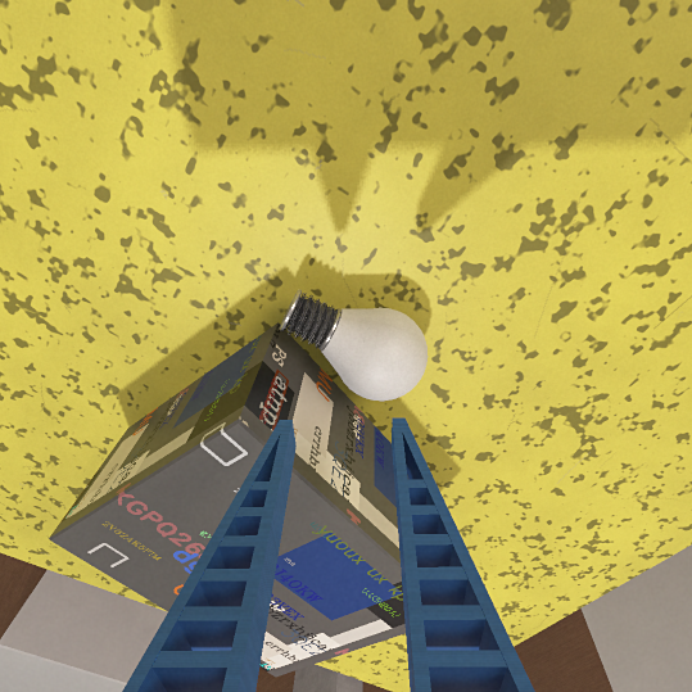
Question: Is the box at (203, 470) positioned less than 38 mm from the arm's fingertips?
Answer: nope

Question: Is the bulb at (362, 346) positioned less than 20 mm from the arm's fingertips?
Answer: nope

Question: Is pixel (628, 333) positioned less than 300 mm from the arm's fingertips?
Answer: yep

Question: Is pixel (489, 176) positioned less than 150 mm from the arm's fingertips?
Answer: yep

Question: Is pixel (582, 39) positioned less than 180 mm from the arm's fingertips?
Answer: yep

